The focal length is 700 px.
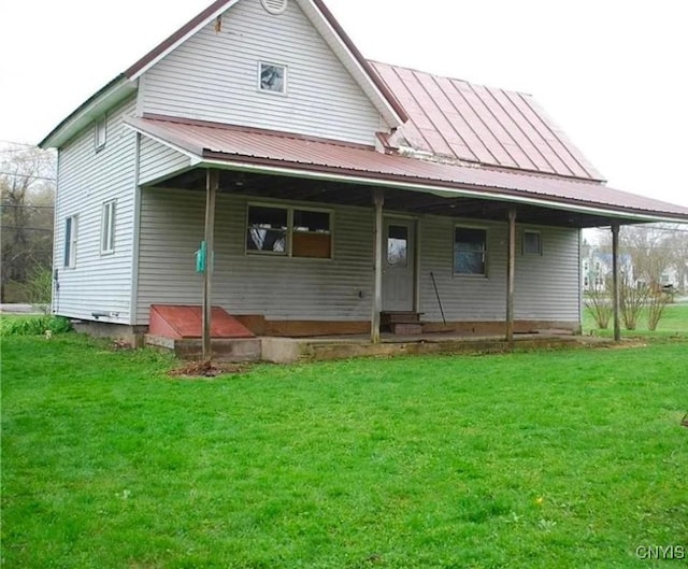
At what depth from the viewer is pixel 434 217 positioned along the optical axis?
16250mm

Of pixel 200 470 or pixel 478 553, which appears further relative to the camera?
pixel 200 470

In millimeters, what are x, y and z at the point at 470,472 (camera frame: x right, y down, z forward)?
(865, 1288, 4785)

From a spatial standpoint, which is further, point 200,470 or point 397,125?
point 397,125

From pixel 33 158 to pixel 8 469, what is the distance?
44346mm

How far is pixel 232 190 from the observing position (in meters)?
13.2

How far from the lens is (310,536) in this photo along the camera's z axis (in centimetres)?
378

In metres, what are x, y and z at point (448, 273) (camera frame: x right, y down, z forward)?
(2.46, -0.25, 16.42)

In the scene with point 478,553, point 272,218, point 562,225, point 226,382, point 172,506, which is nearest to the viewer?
point 478,553

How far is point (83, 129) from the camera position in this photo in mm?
16094

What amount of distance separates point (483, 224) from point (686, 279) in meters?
61.9

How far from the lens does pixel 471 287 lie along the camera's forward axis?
16750 mm

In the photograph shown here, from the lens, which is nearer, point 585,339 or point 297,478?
point 297,478

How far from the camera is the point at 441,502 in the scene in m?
4.24

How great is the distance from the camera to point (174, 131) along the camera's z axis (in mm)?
11359

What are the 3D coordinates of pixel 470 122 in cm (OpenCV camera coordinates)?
(333, -429, 1845)

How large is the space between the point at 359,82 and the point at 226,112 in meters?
3.08

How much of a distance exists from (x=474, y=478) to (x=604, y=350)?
9.67 metres

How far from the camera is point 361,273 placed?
49.2ft

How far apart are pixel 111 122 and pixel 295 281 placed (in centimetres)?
496

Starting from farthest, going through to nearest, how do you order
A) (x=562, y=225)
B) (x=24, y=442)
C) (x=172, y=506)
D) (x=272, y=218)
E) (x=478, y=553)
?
1. (x=562, y=225)
2. (x=272, y=218)
3. (x=24, y=442)
4. (x=172, y=506)
5. (x=478, y=553)

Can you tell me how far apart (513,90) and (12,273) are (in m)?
35.8

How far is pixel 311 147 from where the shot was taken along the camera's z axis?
12852 millimetres
